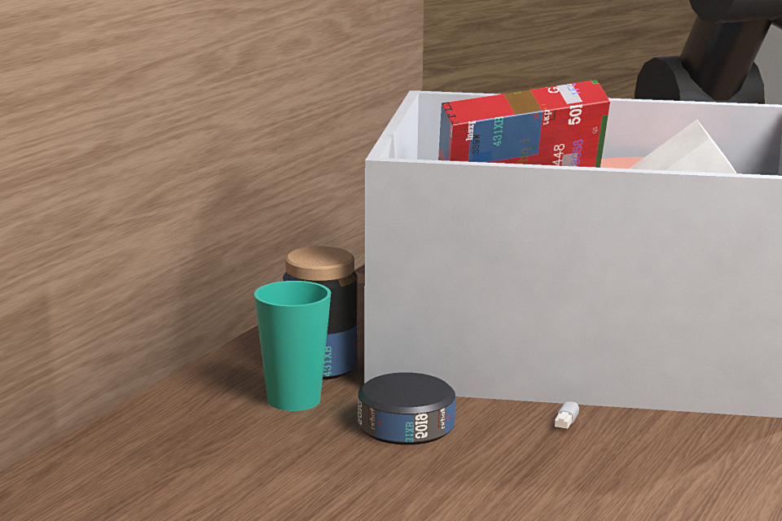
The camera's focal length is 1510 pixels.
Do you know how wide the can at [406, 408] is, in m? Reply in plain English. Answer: Something like 0.08 meters.
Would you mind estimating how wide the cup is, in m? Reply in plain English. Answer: It's about 0.06 meters across.
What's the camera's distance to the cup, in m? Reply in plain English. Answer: The cup sits about 1.32 meters away.
